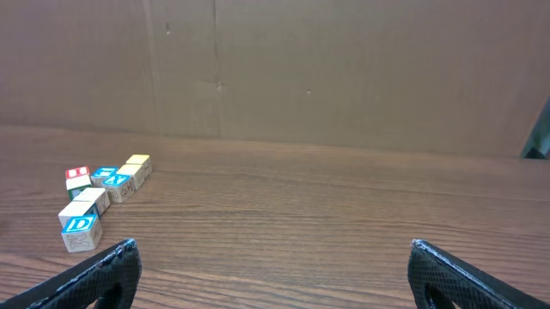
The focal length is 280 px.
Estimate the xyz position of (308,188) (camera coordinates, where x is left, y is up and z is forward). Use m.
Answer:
(-0.061, -0.058, 0.465)

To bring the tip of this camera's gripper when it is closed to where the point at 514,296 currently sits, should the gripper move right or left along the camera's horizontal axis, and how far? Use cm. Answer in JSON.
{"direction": "right", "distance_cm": 5.1}

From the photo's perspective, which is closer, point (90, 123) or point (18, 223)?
point (18, 223)

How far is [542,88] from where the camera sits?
0.536 meters

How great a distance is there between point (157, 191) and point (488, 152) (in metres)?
0.675

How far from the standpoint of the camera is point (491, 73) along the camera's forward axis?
532 millimetres

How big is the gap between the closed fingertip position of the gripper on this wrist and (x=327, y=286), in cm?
23.7

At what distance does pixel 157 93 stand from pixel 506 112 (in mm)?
735

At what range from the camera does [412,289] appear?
0.302 ft

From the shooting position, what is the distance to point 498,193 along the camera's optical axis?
0.469 m

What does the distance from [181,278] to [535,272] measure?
40.3cm

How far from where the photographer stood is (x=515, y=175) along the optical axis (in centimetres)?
52.6

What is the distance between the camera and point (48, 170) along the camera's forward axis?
0.493 meters

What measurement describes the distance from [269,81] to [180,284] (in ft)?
1.377

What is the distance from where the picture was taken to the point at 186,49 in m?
0.573

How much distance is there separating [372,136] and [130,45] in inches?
21.72

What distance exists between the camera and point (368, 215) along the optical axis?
0.406 metres

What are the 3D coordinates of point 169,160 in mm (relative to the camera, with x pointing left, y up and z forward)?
(199, -15, 539)

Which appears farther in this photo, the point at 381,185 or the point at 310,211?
the point at 381,185

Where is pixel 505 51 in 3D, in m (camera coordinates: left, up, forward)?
(-0.435, 0.189, 0.515)

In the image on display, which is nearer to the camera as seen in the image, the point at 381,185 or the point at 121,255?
the point at 121,255

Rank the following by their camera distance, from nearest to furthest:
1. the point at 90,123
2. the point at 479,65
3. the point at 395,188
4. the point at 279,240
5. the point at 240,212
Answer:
the point at 279,240, the point at 240,212, the point at 395,188, the point at 479,65, the point at 90,123

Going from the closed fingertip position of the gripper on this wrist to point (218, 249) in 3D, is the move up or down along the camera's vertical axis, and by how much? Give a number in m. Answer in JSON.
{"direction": "down", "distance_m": 0.082}

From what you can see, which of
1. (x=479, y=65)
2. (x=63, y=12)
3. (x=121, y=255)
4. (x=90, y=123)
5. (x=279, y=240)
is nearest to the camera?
(x=121, y=255)

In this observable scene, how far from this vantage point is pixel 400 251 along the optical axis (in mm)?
345

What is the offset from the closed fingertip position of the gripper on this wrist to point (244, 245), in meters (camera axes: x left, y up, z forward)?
(0.035, -0.080, 0.252)

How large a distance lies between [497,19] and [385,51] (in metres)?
0.193
